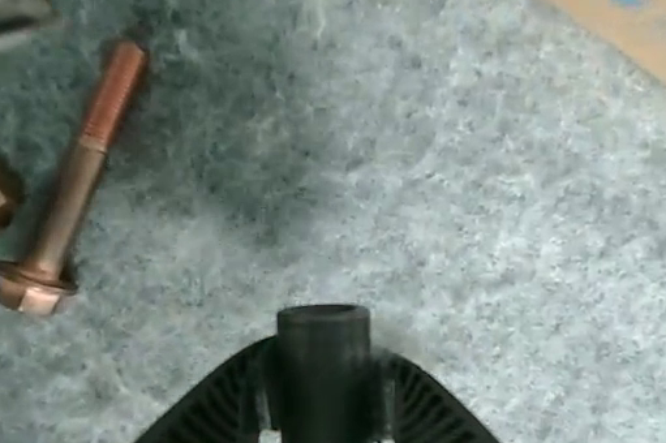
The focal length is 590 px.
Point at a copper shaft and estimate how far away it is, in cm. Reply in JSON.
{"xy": [81, 170], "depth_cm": 15.3}
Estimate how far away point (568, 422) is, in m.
0.185
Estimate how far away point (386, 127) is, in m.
0.169
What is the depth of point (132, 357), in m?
0.165
